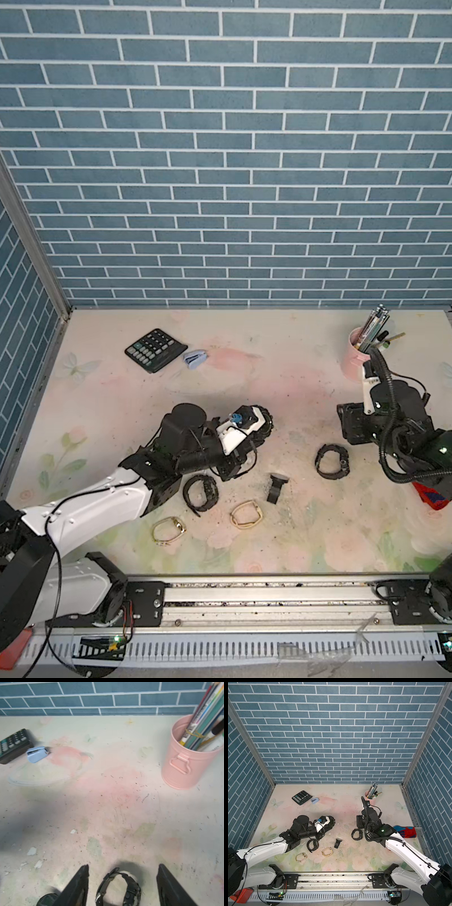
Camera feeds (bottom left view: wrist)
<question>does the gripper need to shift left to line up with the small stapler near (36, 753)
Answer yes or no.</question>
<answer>yes</answer>
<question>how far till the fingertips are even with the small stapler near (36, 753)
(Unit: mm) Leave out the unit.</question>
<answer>349</answer>
